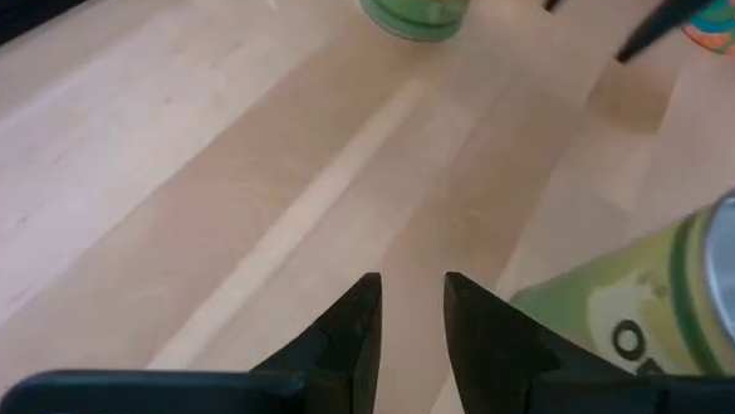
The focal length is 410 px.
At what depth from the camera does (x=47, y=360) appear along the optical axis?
0.132m

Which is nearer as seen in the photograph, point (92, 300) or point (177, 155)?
point (92, 300)

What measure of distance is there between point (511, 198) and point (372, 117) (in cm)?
8.1

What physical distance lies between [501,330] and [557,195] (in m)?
0.160

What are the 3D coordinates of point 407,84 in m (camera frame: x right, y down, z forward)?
(0.022, -0.066, 0.221)

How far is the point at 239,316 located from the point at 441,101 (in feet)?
0.489

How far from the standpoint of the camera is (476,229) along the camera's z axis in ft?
0.625

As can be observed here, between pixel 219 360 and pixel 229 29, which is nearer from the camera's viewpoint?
pixel 219 360

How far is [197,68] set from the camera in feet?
0.643

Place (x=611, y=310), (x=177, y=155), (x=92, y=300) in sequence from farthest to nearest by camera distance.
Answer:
(x=177, y=155)
(x=92, y=300)
(x=611, y=310)

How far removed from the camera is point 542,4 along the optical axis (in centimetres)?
28.1

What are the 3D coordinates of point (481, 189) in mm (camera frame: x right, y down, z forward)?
(57, -9, 201)

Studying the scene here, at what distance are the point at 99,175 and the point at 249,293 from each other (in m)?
0.077

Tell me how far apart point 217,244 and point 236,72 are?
0.090m

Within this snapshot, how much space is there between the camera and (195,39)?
0.667ft

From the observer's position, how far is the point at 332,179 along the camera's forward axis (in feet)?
0.609

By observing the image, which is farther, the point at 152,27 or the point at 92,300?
the point at 152,27

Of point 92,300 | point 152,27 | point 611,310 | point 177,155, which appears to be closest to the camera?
point 611,310

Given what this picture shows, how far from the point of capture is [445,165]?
203 millimetres

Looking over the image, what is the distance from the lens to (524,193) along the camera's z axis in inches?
8.11

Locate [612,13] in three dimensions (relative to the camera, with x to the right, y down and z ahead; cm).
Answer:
(18.0, -14.2, 29.6)

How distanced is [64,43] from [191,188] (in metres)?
0.094

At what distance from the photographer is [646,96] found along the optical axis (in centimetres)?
26.2
